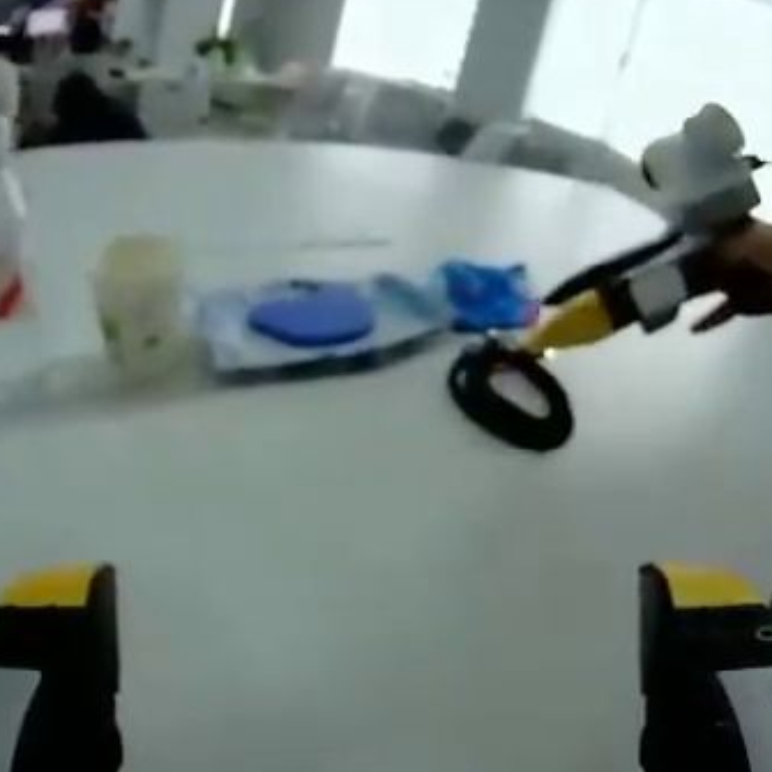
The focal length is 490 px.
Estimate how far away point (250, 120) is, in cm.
282.8
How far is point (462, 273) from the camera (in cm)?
46.6
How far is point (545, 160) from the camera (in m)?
2.533
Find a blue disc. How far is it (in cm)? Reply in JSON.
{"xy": [312, 316], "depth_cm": 39.5}
